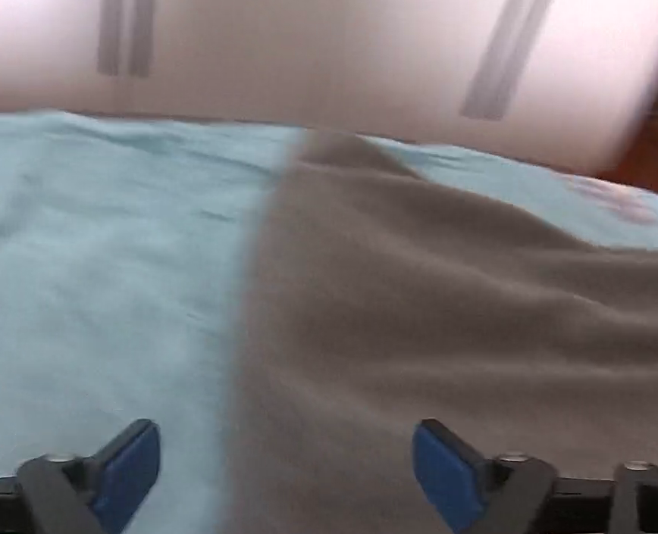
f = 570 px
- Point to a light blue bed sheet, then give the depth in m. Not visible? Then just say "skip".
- (x=17, y=307), 0.245 m
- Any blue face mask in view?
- no
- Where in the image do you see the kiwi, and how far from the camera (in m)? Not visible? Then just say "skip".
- skip
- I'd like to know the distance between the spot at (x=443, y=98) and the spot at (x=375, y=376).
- Around 1.108 m.
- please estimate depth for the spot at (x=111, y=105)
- The depth is 1.078 m.
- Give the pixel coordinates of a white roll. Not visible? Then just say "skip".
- skip
